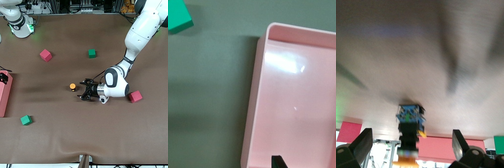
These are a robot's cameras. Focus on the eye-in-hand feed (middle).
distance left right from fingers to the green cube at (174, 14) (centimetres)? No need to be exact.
left by 9 cm
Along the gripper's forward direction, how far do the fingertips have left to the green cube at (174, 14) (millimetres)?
~209 mm
